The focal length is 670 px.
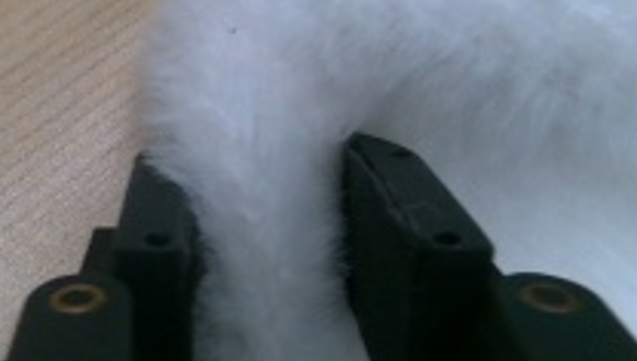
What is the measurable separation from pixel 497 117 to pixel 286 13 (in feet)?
0.12

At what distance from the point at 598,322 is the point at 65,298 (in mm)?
54

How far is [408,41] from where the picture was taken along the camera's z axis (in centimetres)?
10.9

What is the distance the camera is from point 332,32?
0.348 ft

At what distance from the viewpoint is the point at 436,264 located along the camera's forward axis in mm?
76

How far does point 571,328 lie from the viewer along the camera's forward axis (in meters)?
0.07

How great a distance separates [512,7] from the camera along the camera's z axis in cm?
11.4

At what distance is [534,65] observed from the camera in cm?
11.4

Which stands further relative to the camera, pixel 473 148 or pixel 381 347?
pixel 473 148

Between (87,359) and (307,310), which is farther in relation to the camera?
(307,310)

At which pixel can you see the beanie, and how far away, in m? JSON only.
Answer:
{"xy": [546, 50], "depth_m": 0.115}

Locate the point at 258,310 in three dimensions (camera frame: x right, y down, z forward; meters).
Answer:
(-0.009, 0.018, 0.093)

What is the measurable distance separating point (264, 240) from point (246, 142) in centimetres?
1.5

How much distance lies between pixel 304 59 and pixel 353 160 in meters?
0.02

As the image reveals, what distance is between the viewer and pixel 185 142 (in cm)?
9.4

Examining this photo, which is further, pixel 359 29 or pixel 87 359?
pixel 359 29

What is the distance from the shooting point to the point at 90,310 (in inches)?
2.59

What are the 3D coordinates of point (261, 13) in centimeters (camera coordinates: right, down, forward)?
(-0.9, -2.6, 10.4)
